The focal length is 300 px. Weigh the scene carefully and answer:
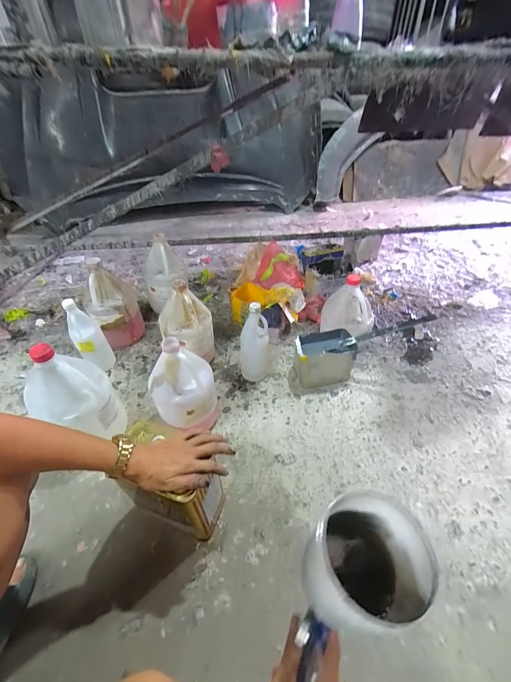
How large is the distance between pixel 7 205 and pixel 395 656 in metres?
2.597

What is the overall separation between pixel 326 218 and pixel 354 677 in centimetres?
181.8

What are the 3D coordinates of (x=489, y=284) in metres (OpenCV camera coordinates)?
(0.987, -0.240, 1.265)

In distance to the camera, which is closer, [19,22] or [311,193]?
[19,22]

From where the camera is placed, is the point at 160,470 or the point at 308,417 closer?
the point at 160,470

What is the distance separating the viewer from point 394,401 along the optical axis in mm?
871

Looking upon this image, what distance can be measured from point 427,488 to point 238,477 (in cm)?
44.2

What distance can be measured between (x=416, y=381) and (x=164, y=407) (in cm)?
74.1

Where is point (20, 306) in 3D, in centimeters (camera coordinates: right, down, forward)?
(-94.4, -13.7, 120.5)

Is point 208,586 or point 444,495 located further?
point 444,495

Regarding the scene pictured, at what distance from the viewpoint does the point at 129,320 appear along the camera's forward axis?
0.993 meters

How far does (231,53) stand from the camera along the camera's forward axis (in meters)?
0.641

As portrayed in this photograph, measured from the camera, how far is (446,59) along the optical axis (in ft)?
2.170

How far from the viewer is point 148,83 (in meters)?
1.519

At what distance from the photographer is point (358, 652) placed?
20.03 inches

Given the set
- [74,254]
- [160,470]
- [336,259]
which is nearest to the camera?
[160,470]

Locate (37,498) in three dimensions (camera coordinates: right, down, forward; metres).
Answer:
(-0.496, 0.358, 0.682)

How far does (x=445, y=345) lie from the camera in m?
1.017

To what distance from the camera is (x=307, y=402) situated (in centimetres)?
87.2

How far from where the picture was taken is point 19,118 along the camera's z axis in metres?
1.342

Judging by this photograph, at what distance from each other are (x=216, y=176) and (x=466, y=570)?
1.857m

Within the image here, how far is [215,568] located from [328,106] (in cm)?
187.5

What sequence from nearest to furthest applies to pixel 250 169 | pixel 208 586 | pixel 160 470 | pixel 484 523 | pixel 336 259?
pixel 160 470, pixel 208 586, pixel 484 523, pixel 336 259, pixel 250 169
